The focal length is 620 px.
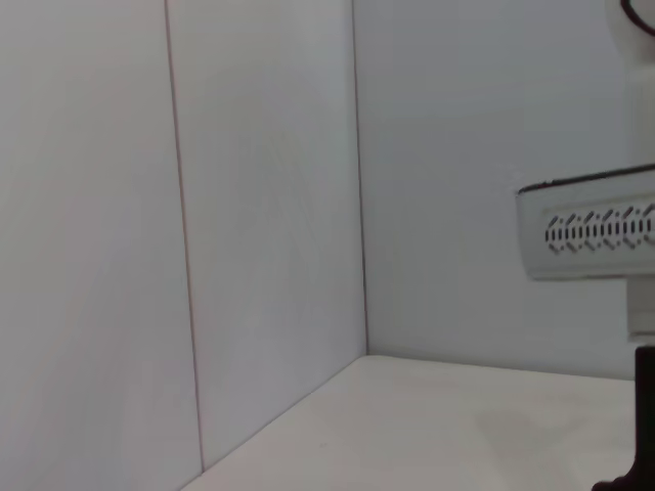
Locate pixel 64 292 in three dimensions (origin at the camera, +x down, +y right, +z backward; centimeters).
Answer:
(3.1, -17.9, -44.0)

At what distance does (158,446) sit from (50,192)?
23.3 cm

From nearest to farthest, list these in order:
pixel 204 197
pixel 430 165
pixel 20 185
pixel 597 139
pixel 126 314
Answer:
pixel 20 185 < pixel 126 314 < pixel 204 197 < pixel 597 139 < pixel 430 165

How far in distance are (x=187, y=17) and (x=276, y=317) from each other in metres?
0.323

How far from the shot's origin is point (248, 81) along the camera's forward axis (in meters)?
0.641

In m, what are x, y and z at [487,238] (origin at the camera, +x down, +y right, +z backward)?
(-0.013, 0.223, -0.835)

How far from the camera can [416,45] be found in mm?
835

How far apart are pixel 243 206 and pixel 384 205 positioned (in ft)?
1.016

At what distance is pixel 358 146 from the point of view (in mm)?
898

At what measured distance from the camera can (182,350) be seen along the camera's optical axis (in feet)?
1.815

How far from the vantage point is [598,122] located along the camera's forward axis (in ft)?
2.471

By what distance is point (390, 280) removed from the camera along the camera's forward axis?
90.7cm

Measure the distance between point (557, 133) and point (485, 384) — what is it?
326 millimetres

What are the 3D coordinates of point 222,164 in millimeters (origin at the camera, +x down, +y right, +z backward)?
(-82, -95, -603)

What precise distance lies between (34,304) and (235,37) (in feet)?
1.105

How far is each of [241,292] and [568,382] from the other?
44.0 cm

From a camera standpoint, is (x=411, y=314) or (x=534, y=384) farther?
(x=411, y=314)

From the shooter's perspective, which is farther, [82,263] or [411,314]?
[411,314]

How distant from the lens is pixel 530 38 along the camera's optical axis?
2.528 ft

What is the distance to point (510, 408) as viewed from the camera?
713 mm

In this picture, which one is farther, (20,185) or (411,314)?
(411,314)

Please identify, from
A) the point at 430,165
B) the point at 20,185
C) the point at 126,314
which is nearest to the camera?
the point at 20,185

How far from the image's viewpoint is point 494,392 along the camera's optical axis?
0.766 metres
